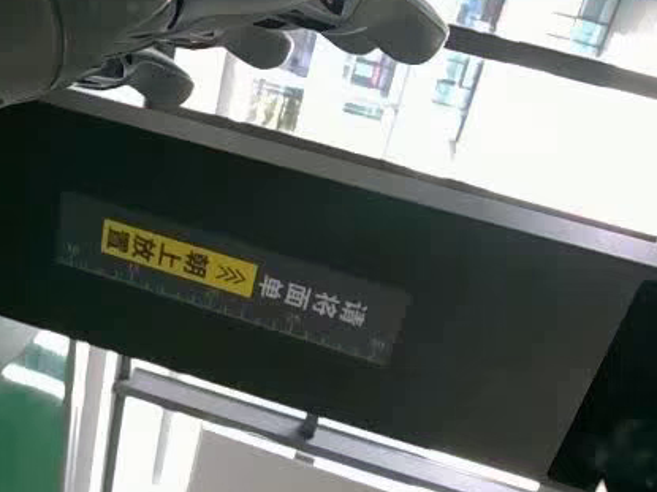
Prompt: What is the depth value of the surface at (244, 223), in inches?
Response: 13.6 in

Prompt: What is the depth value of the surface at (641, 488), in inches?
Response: 14.5 in

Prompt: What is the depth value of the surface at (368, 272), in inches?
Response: 13.7 in

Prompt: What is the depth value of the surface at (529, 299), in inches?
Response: 13.3 in

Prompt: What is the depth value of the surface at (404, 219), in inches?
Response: 13.3 in

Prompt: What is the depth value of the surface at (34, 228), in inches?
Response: 14.2 in

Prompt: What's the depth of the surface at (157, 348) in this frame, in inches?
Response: 14.9 in

